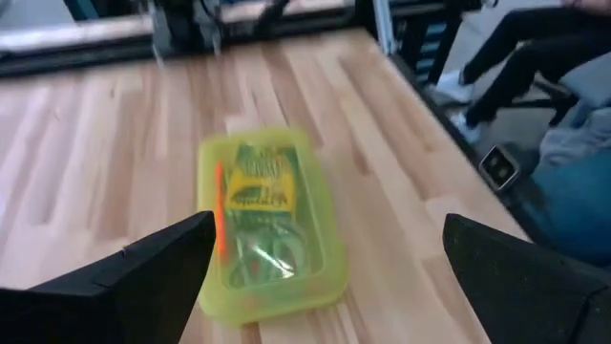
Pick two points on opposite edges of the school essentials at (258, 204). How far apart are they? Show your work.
Real span ≈ 21.1 cm
Edge pixels: (245, 131), (279, 316)
Span in pixels = √((279 - 245)² + (316 - 131)²) = 188 px
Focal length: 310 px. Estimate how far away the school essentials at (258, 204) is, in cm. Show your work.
Distance = focal length × real span / span in pixels = 310 × 21.1 / 188 = 34.8 cm
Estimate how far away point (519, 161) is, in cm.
36.9
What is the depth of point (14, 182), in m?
0.404
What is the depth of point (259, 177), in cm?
34.8
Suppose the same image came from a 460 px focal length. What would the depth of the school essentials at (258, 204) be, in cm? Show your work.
Distance = focal length × real span / span in pixels = 460 × 21.1 / 188 = 51.6 cm
